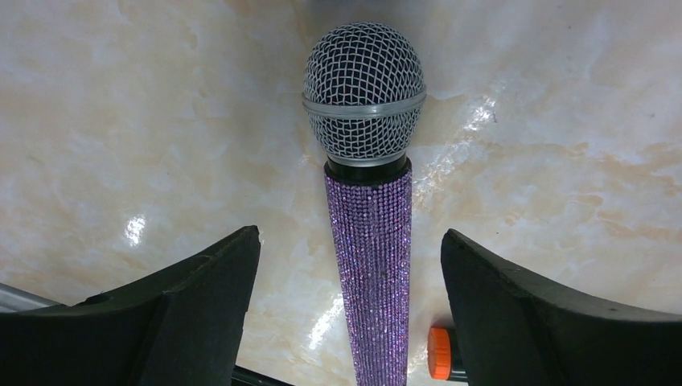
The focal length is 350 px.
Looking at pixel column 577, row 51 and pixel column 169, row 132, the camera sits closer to pixel column 577, row 51.
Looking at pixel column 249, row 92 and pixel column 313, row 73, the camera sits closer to pixel column 313, row 73.
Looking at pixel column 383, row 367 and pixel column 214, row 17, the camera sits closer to pixel column 214, row 17.
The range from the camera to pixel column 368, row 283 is 0.174 metres.
